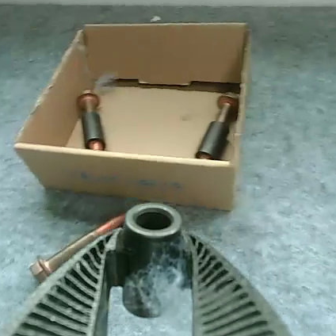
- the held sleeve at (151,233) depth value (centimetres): 10
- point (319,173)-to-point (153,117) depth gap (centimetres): 6
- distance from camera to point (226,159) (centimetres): 28
